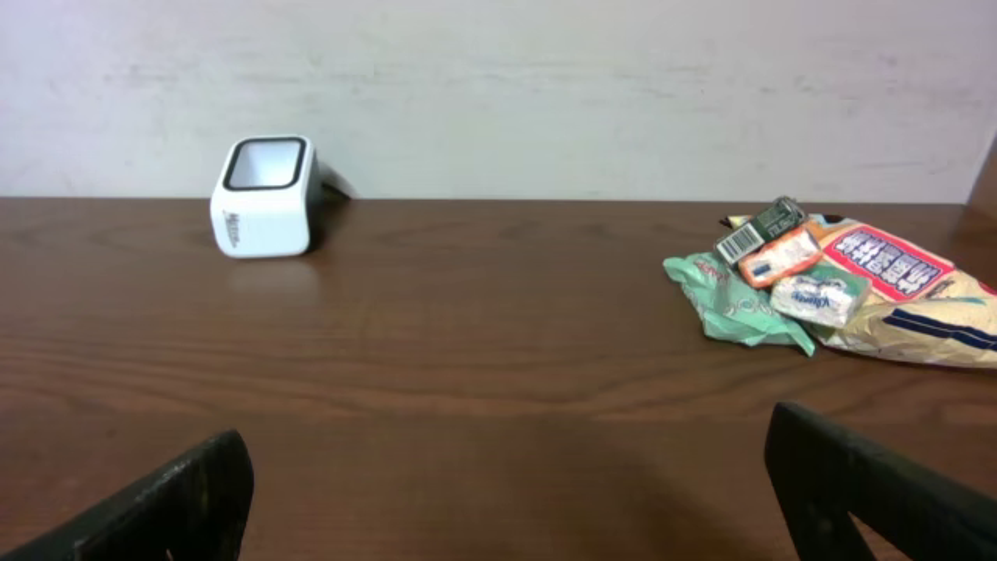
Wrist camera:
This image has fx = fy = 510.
how far from the packet at (739, 317) are the gripper tips right now
Options: 0.170 metres | 0.622 metres | 0.089 metres | 0.325 metres

0.325 metres

